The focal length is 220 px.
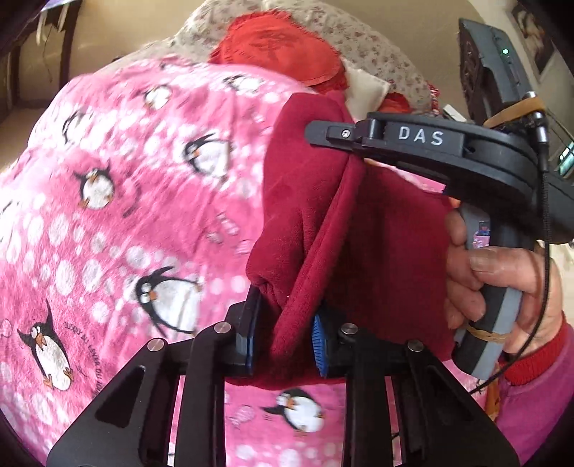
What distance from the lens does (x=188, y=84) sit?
21.8 centimetres

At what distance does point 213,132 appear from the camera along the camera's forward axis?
201mm

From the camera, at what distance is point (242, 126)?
21.6cm

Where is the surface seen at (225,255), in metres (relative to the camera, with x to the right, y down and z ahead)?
(-0.049, 0.017, 0.180)

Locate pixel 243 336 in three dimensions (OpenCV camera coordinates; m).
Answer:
(-0.015, 0.037, 0.074)

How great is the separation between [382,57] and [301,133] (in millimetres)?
892

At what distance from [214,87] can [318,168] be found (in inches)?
8.10

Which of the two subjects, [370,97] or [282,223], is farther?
[370,97]

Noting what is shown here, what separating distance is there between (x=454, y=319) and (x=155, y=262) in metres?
0.210

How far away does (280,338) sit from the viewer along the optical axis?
87 millimetres

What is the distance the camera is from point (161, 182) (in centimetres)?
17.3

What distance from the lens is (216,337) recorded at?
0.071 metres

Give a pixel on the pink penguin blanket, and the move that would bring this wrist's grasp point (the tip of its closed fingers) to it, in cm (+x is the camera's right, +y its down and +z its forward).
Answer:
[107, 223], offset (-13.5, -4.4, 0.0)

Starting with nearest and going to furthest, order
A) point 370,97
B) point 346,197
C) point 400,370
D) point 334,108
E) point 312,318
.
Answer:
1. point 400,370
2. point 312,318
3. point 346,197
4. point 334,108
5. point 370,97

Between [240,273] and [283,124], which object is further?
[240,273]

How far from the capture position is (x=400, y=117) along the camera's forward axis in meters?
0.078

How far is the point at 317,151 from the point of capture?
143mm

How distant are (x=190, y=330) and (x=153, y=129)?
192mm
